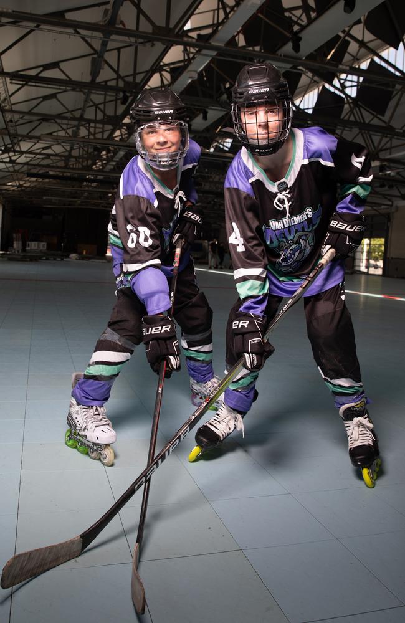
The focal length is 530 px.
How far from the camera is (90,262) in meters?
25.8

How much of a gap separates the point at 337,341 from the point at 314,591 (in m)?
1.09

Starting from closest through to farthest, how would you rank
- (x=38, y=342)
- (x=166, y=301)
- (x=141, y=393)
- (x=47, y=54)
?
(x=166, y=301) < (x=141, y=393) < (x=38, y=342) < (x=47, y=54)

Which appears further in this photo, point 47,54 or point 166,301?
point 47,54

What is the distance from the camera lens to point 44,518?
185cm

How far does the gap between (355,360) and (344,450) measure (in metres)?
0.54

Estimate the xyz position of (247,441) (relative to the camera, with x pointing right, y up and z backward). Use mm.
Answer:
(230, -660, -2680)

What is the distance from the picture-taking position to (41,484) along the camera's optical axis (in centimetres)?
212

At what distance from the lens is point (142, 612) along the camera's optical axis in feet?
4.52

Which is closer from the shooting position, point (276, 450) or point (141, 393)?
point (276, 450)

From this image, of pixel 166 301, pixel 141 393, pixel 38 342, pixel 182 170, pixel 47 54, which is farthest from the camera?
pixel 47 54

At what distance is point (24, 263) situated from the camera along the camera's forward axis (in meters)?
20.5

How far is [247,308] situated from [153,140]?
0.85 meters

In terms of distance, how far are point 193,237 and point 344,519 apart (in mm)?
1470

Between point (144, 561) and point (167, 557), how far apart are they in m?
0.07

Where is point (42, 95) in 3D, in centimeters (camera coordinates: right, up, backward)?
(-389, 525, -1277)

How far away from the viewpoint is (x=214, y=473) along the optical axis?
229 cm

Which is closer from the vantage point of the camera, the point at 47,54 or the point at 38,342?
the point at 38,342

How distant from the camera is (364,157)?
7.39ft

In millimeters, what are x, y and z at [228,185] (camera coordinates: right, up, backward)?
(114, 545, -2275)

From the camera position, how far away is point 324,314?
233 cm

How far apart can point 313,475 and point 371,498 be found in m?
0.28

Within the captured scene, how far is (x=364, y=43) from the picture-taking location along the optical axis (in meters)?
9.01
